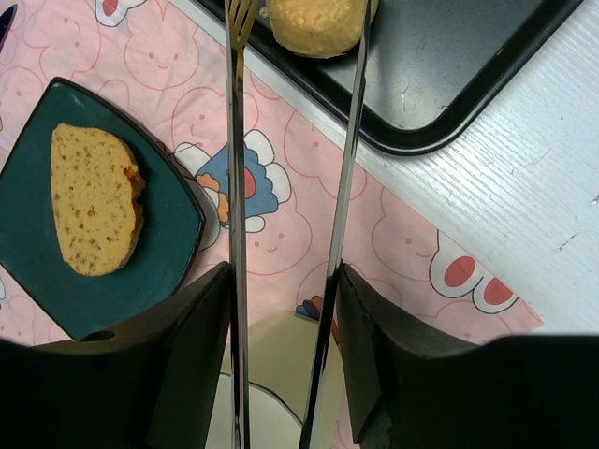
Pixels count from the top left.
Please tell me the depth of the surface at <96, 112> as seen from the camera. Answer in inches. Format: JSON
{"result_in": 10.7}
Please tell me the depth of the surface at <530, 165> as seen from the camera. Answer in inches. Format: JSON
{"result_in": 8.5}
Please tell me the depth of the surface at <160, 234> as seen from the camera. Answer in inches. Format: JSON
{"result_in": 10.9}
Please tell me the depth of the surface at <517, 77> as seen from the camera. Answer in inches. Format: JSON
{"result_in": 8.3}
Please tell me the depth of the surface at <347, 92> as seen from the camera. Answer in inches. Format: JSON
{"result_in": 9.3}
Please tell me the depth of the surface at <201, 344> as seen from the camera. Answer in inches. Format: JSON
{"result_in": 4.0}
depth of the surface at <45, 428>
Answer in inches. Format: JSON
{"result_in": 1.8}
